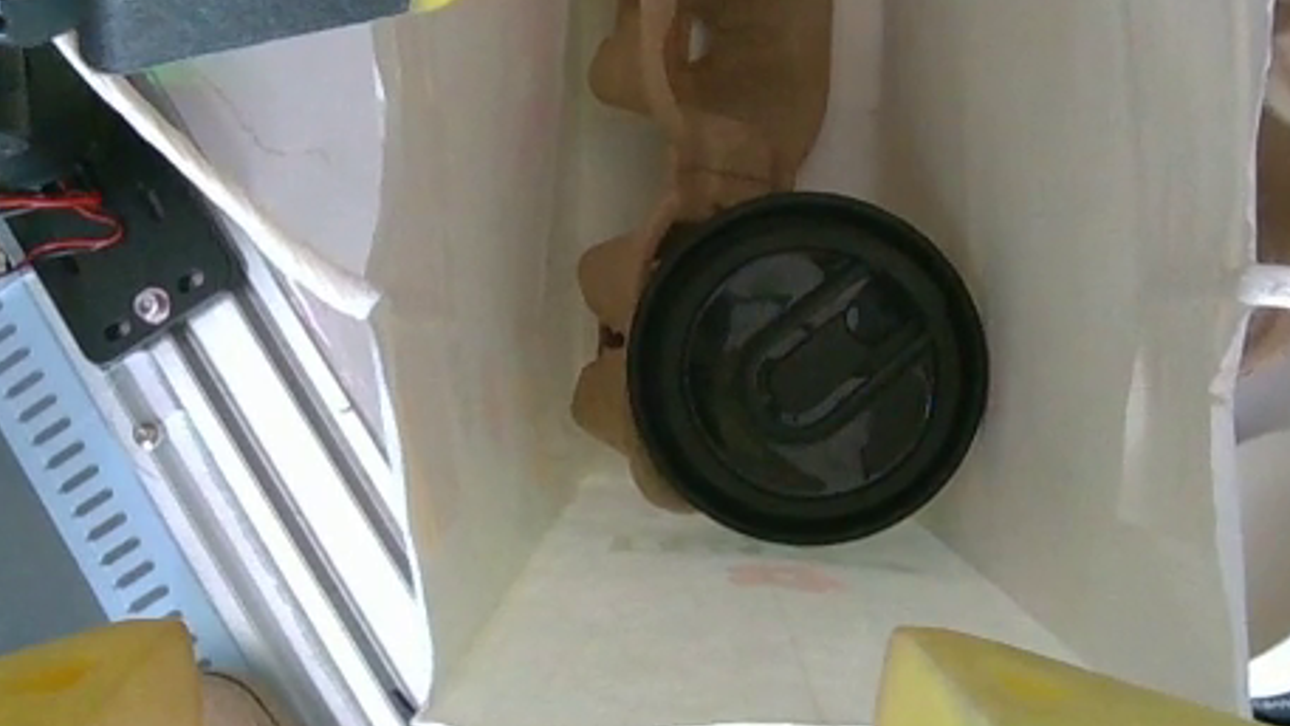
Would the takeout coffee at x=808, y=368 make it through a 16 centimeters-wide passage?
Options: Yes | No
Yes
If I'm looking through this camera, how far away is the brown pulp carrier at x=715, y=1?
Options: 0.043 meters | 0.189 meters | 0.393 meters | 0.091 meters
0.393 meters
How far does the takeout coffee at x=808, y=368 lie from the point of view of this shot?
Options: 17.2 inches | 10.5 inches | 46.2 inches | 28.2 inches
10.5 inches
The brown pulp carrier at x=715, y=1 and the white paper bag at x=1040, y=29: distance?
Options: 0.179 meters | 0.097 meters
0.179 meters
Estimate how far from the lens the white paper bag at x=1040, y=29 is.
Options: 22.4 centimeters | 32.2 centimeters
22.4 centimeters
